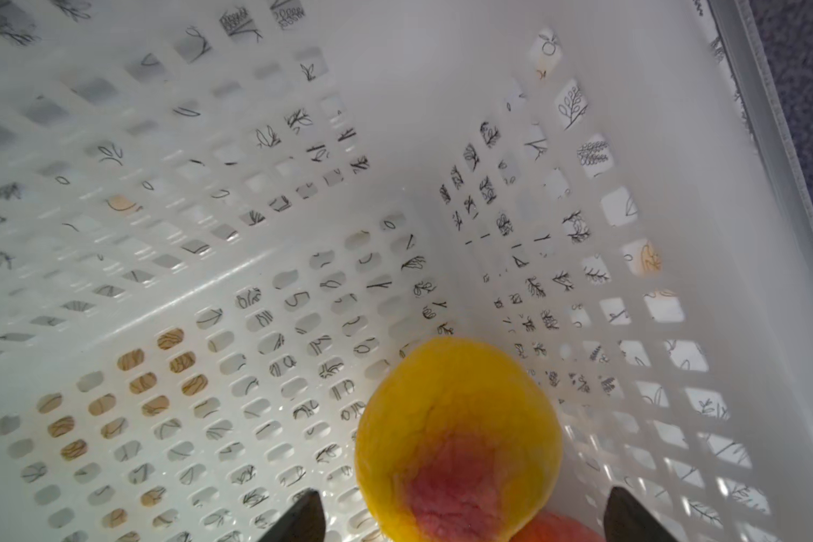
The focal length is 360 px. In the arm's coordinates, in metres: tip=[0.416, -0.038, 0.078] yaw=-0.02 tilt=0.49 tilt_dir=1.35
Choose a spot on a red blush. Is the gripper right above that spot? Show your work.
Red blush: pixel (456, 447)
Spot straight below the gripper: (462, 508)
Error right in the image ~ -0.001 m
Error up in the image ~ 0.015 m
Image right, in the arm's axes = (cos(yaw), sin(yaw)) = (cos(-0.02), sin(-0.02)) = (1.000, -0.020)
Image up, in the arm's axes = (-sin(yaw), cos(yaw)) = (0.020, 1.000)
Move = error right * image right + error up * image up = -0.001 * (1.000, -0.020) + 0.015 * (0.020, 1.000) = (-0.001, 0.015) m
Goal = tip + move = (0.416, -0.038) + (-0.001, 0.015) = (0.415, -0.023) m
Length of the move = sqrt((-0.001)**2 + 0.015**2) = 0.015 m
Lined up (within 0.02 m)? 0.015 < 0.02, so yes
